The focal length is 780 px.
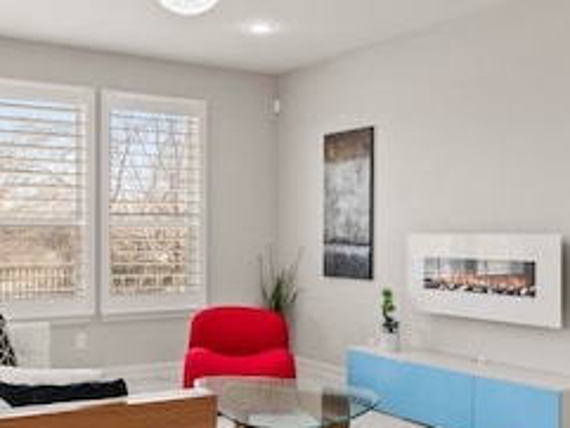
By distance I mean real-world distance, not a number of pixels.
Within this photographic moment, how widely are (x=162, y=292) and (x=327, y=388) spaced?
2.79 meters

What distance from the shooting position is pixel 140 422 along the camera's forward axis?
243 centimetres

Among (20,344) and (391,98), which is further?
(391,98)

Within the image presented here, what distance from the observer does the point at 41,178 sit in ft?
19.0

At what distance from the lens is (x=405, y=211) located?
5.66 m

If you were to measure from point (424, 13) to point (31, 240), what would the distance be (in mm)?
3222

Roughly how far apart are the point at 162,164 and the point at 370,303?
2.04 metres

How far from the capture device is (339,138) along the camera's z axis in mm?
6268

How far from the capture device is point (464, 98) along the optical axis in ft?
17.1

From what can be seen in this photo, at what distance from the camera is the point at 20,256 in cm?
568

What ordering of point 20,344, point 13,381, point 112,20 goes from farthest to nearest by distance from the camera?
point 112,20, point 20,344, point 13,381

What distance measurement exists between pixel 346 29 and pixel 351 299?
2063mm

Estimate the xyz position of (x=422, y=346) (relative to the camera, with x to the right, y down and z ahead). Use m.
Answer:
(0.96, 0.93, 5.46)

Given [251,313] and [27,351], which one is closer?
[27,351]

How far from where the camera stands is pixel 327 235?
20.9 feet

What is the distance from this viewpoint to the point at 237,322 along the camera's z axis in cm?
521

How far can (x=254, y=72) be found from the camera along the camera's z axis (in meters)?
6.87

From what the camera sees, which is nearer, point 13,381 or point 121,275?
point 13,381

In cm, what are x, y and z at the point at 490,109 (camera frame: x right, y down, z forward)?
(131, -66, 504)

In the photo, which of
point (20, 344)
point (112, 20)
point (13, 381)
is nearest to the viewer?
point (13, 381)

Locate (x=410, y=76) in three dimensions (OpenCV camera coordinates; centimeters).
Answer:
(89, -98, 564)

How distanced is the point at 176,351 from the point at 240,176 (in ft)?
5.26

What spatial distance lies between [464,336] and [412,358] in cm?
38
